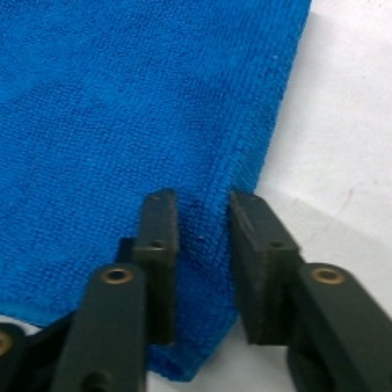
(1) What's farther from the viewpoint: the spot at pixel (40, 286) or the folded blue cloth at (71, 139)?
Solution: The folded blue cloth at (71, 139)
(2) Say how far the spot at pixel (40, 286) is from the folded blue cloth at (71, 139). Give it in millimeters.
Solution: About 50 mm
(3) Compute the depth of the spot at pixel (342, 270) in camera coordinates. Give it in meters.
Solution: About 0.071 m
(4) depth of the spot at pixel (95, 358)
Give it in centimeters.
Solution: About 4.8 cm
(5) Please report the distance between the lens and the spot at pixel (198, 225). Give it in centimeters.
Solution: About 9.5 cm
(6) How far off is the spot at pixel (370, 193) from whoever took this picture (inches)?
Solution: About 4.7 in
